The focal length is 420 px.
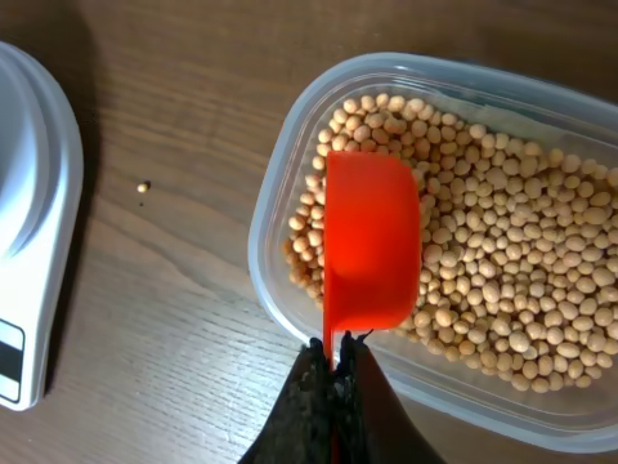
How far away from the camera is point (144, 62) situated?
0.824 feet

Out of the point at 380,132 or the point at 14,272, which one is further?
the point at 14,272

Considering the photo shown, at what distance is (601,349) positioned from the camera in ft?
0.516

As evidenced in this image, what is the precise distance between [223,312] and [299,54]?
0.153 metres

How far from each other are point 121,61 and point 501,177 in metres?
0.226

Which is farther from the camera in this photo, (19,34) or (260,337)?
(19,34)

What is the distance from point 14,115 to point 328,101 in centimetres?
18.2

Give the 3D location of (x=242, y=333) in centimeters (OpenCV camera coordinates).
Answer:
(-3.9, 5.9, 24.7)

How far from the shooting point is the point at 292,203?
0.552 feet

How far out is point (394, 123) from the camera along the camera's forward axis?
0.163 metres

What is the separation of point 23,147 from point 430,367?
23.6 cm

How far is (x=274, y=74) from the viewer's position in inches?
9.13

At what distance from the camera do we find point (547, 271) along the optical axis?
17.5cm

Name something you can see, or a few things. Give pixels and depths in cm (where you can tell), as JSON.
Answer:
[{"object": "red scoop", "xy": [368, 245], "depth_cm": 11.1}, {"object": "beans", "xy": [533, 279], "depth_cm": 17.4}, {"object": "single stray bean", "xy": [143, 190], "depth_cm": 25.5}, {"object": "clear plastic tub", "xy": [300, 142]}]

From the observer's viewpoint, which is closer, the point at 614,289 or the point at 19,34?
the point at 614,289

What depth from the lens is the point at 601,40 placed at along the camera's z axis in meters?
0.191

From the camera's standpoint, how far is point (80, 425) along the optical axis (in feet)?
0.921

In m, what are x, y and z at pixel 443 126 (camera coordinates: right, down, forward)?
(0.053, -0.041, 0.162)
